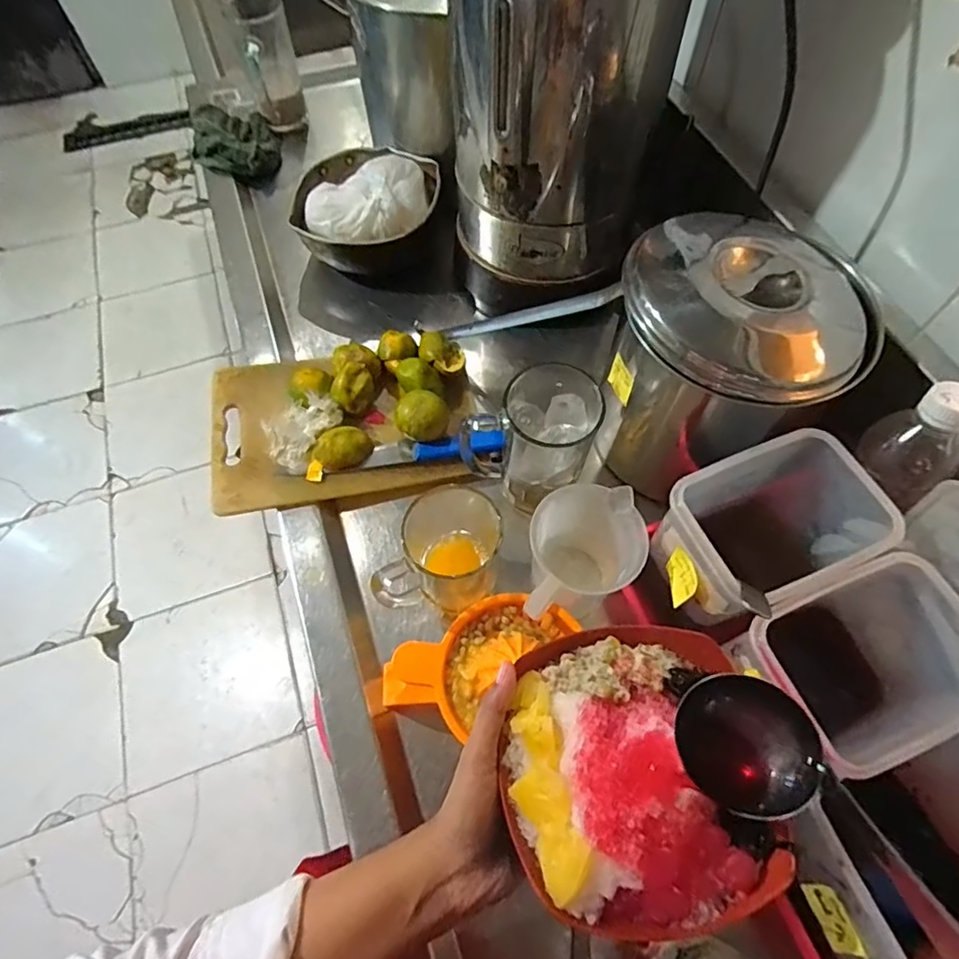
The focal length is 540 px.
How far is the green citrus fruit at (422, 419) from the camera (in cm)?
59.6
